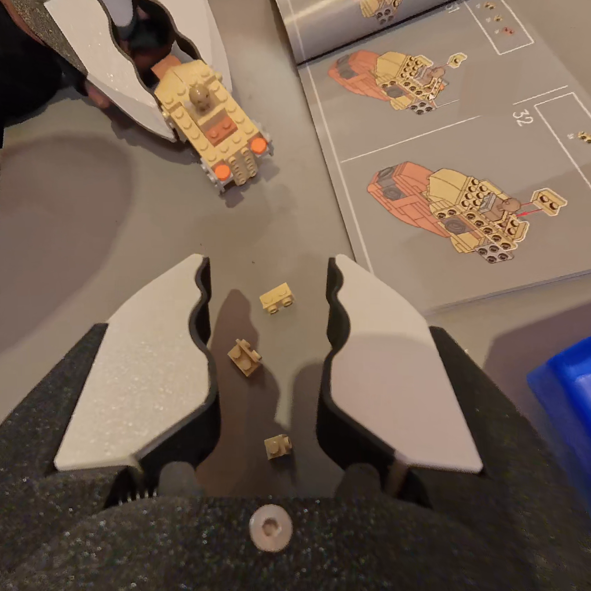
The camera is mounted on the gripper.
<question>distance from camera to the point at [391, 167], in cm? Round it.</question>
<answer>Roughly 19 cm.</answer>
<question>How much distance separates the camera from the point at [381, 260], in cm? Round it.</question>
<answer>I'd estimate 17 cm.</answer>
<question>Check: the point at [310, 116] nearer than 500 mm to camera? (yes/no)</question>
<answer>Yes</answer>
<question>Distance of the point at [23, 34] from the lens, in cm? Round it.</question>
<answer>Roughly 24 cm.</answer>
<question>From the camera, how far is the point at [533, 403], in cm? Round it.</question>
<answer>14 cm.</answer>
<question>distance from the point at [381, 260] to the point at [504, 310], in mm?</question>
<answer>The distance is about 55 mm.</answer>
